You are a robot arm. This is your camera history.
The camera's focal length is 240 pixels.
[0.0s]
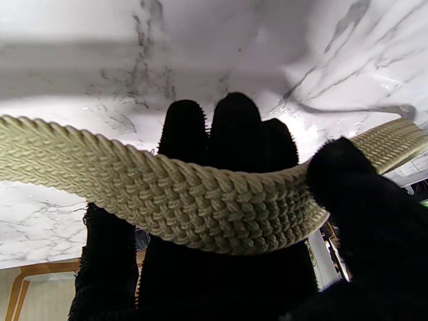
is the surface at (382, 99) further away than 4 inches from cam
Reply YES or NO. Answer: YES
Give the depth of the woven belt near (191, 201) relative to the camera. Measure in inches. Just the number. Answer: 3.1
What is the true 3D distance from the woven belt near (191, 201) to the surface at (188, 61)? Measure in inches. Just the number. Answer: 2.7
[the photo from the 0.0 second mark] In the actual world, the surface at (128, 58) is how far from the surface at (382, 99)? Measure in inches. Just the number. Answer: 7.6
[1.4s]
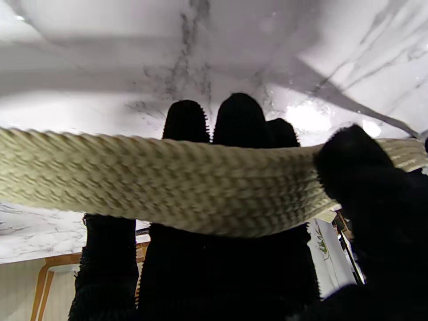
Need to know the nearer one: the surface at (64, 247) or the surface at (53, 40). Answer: surface at (53, 40)
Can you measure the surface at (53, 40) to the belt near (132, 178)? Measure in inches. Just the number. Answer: 2.3
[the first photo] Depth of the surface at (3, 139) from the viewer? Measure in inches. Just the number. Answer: 3.5
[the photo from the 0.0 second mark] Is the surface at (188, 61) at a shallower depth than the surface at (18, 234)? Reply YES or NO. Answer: YES
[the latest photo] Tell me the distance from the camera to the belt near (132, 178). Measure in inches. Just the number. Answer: 3.2
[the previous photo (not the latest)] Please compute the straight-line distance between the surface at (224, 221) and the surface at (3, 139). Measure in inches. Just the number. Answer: 3.3
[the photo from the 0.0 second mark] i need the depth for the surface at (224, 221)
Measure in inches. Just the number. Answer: 3.0
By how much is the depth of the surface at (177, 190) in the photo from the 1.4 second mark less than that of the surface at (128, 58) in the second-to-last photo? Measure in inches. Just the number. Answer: 1.0
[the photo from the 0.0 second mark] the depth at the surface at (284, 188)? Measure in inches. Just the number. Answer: 3.2
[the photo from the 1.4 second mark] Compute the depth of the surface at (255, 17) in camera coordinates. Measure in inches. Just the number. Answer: 3.9
